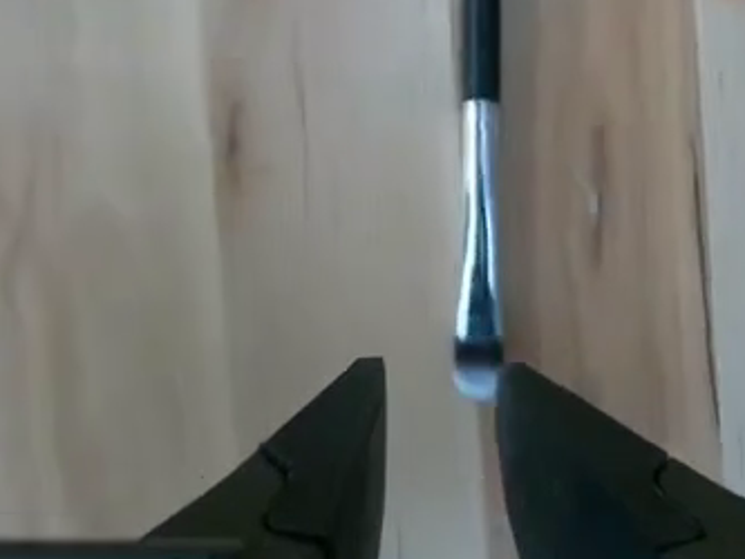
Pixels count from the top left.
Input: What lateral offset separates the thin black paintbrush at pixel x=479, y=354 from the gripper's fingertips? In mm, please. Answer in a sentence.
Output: My estimate is 6mm to the right.
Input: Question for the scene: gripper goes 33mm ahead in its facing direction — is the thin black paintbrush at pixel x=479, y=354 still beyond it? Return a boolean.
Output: False
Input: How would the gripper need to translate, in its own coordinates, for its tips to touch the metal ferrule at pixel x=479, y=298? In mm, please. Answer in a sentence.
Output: It's 6mm to the right, 9mm up and 22mm forward.
